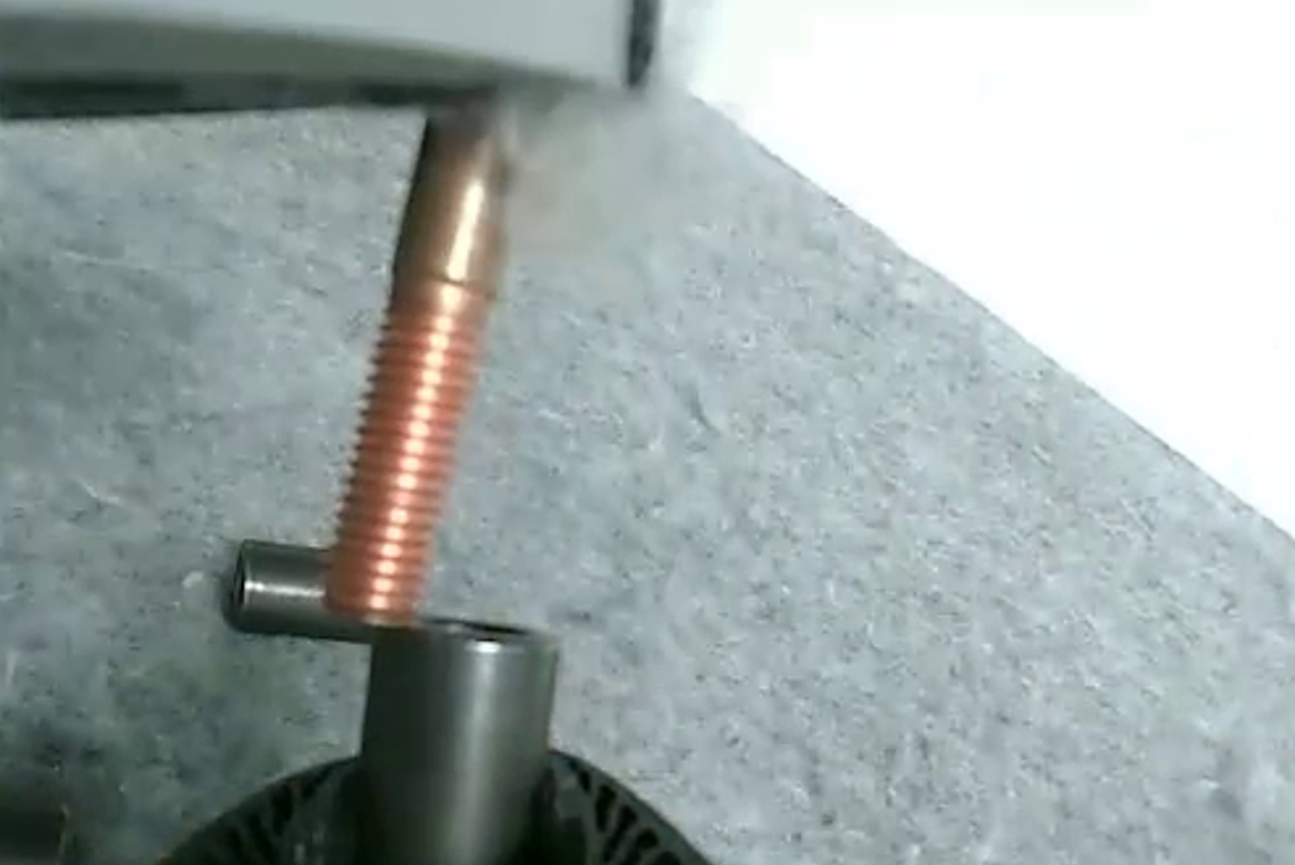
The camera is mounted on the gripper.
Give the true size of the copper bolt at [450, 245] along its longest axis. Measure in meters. approximately 0.048 m
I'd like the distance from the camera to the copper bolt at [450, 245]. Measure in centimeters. approximately 10.5 cm
